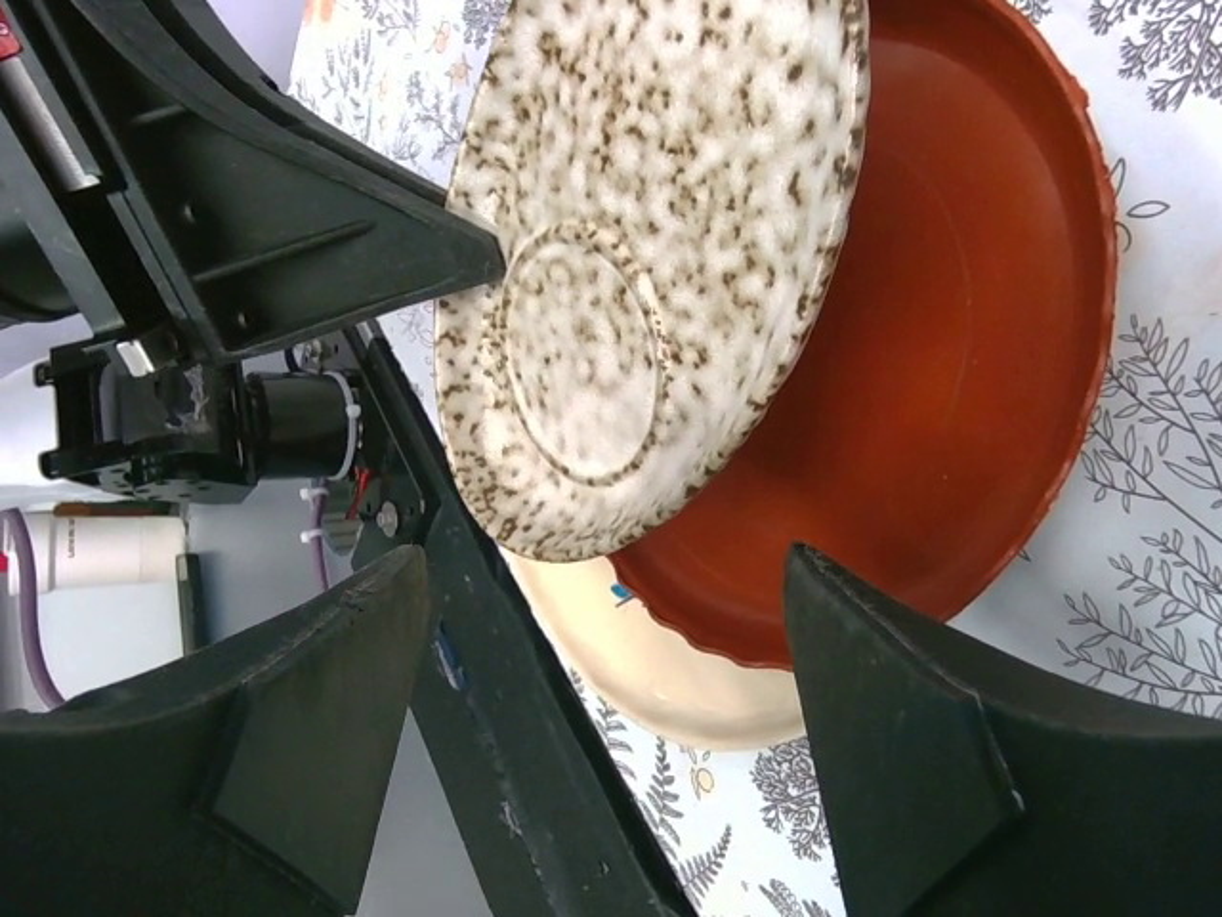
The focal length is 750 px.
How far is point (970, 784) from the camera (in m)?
0.072
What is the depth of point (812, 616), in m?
0.128
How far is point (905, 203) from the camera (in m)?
0.173
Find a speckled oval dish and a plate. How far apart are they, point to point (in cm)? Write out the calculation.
Speckled oval dish: pixel (659, 157), depth ≈ 15.7 cm
Plate: pixel (913, 449), depth ≈ 17.4 cm
Gap across the image ≈ 8.6 cm
Depth gap = 17.4 − 15.7 = 1.7 cm
Straight-line distance = √(gap across the image² + depth gap²) = √(8.6² + 1.7²) = 8.8 cm
